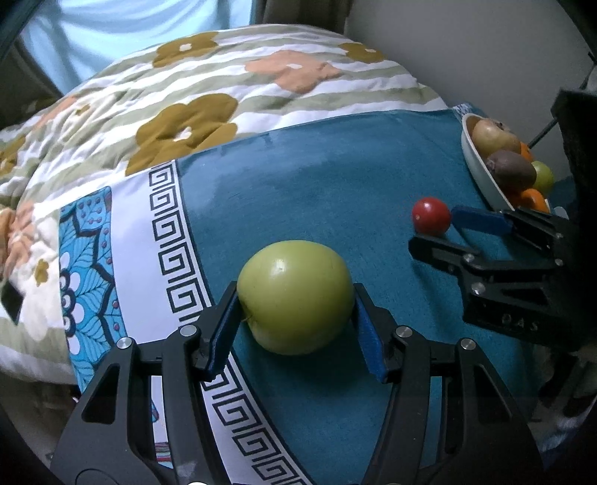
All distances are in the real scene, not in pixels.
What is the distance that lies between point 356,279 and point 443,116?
29.6 centimetres

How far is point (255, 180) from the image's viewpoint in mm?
163

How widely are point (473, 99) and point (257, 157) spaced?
0.97m

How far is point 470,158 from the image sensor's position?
0.19 meters

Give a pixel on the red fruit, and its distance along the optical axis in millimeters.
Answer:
[430,216], 143 millimeters

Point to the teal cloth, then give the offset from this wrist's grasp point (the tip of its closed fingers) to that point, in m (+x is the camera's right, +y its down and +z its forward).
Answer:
(317, 187), offset (0.015, -0.065, 0.037)

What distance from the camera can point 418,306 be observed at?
0.14 meters

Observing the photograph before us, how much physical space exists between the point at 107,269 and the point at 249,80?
0.58 metres

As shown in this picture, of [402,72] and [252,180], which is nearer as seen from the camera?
[252,180]

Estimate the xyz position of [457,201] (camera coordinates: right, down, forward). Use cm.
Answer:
(15.7, -2.6, 18.4)

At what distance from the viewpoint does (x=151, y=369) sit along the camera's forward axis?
0.06 metres

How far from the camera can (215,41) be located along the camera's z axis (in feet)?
2.04

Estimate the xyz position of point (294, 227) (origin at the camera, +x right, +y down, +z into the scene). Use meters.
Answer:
(-0.002, -0.001, 0.151)

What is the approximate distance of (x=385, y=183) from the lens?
0.585 feet

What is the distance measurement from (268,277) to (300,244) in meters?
0.02

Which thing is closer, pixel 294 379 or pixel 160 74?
pixel 294 379

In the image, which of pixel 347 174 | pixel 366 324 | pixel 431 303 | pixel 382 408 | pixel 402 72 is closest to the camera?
pixel 366 324

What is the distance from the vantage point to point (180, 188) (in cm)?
15.3

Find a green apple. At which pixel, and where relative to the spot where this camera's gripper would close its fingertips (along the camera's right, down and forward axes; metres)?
[295, 295], offset (0.000, -0.011, -0.050)

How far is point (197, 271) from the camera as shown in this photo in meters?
0.13
